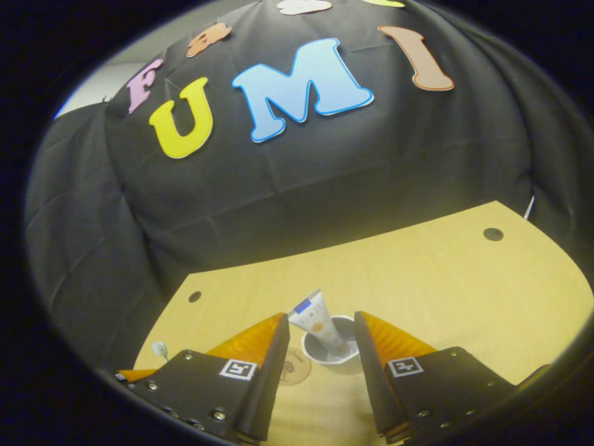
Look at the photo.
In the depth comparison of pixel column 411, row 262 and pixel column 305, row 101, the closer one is pixel column 411, row 262.
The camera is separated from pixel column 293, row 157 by 52.0 cm.
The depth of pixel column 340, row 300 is 35.0 cm.
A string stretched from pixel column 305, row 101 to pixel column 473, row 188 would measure 57.0 cm.
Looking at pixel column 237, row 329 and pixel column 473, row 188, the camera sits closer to pixel column 237, row 329.
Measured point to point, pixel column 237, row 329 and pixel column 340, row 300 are 23.1 cm apart.
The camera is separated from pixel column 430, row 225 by 43.9 cm.
